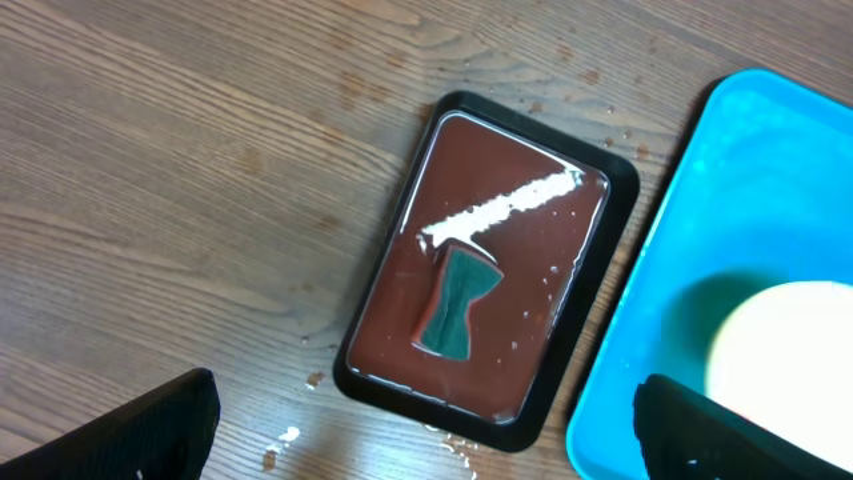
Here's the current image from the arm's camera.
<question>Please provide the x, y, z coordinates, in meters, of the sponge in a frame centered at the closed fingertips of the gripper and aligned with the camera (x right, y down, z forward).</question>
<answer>[0.038, 0.000, 0.299]</answer>
